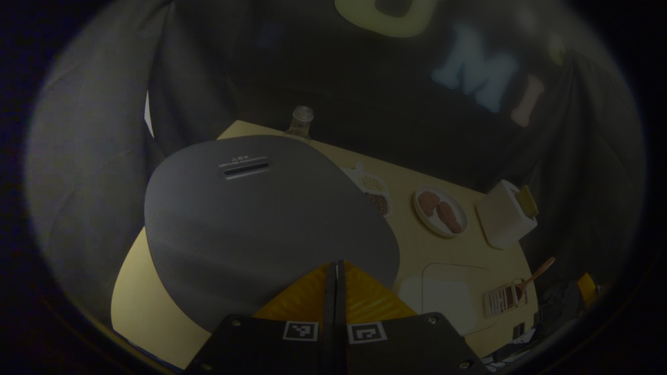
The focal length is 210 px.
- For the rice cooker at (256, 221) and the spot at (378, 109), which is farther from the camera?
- The spot at (378, 109).
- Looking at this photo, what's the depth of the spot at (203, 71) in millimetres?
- 467 millimetres.
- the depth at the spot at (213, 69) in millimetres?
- 472 millimetres.
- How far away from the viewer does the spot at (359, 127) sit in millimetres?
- 705 millimetres.
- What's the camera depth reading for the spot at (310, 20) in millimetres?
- 404 millimetres.
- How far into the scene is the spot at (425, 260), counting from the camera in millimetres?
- 444 millimetres.
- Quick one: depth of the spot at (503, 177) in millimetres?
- 930 millimetres.
